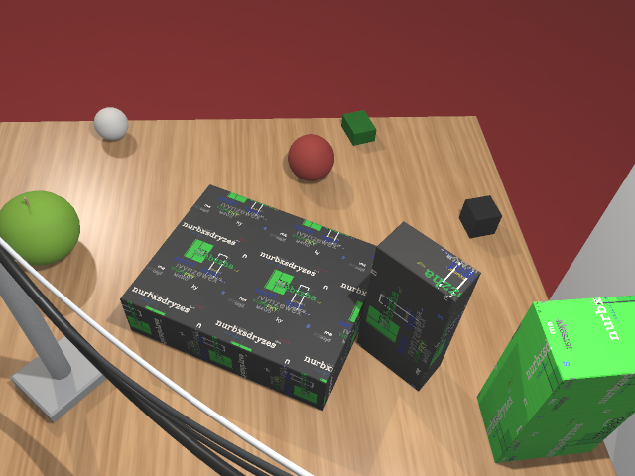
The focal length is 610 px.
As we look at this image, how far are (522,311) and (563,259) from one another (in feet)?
4.020

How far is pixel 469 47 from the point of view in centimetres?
243.2

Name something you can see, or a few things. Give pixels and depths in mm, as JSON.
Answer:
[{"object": "ball", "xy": [311, 157], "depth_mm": 717}, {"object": "box", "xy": [573, 376], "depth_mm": 417}, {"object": "block", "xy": [480, 216], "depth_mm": 693}]

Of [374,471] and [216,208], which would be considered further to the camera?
[216,208]

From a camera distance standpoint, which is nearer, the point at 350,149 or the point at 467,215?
the point at 467,215

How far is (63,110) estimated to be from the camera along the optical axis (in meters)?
2.055

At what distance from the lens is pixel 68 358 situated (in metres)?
0.581

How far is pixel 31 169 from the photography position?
2.454 feet

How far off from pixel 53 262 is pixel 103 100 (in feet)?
5.226

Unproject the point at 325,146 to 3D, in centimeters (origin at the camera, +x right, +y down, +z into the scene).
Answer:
(1.0, -10.9, 72.6)

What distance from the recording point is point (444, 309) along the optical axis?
48.1cm

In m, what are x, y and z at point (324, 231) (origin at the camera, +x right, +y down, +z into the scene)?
(0.008, -0.007, 0.635)

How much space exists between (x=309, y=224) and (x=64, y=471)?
313 millimetres

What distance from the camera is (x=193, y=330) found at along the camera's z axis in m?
0.559

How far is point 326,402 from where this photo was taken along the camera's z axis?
1.898ft

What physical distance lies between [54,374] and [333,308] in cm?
25.5

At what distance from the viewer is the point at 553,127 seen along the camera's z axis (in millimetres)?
2148

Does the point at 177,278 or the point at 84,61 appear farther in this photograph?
the point at 84,61
